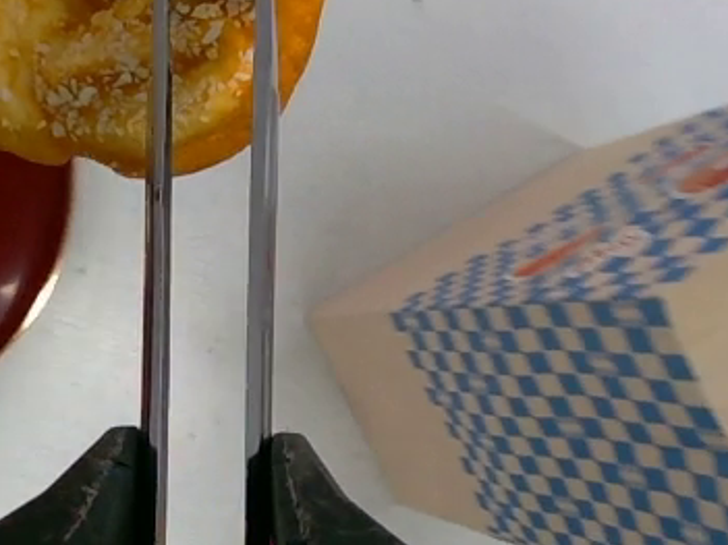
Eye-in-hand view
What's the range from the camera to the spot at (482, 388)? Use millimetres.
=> 414 mm
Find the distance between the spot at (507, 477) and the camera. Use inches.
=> 16.9 in
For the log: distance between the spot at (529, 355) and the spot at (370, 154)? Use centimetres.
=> 24.6 cm
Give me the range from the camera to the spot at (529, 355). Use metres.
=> 0.374 m
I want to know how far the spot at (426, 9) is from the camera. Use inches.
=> 24.1 in
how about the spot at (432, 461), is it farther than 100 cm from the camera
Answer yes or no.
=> no
